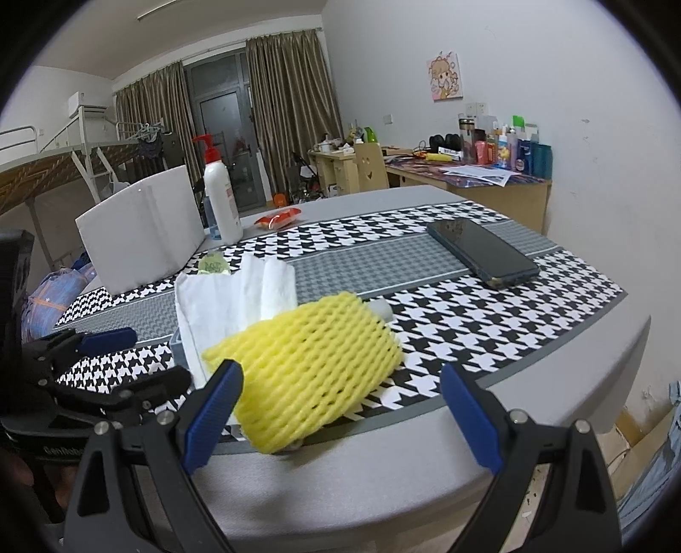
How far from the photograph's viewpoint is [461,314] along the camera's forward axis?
0.20 m

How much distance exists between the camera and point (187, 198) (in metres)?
0.40

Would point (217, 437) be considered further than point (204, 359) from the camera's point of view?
No

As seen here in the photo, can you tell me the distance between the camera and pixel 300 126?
10.469 ft

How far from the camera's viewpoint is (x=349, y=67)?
7.366 feet

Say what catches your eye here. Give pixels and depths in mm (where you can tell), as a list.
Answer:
- foam net [310,374]
- tissues [230,297]: 176 mm
- dark phone [481,251]: 264 mm

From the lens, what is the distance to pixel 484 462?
0.06 meters

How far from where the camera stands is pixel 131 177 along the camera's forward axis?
276.3cm

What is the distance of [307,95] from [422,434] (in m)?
4.08

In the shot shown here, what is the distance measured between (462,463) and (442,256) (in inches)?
9.24

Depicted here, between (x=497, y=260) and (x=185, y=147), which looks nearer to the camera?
(x=497, y=260)

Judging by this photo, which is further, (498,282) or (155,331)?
(155,331)

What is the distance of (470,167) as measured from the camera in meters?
0.86

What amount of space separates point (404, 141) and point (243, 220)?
1.82 meters

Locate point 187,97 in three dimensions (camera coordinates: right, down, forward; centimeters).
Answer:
(-220.0, -276.5, 247.5)

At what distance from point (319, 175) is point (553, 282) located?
299.7 centimetres

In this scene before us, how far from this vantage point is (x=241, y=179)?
3.54 m

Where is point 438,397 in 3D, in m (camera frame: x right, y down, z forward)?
(0.061, 0.067, 0.145)
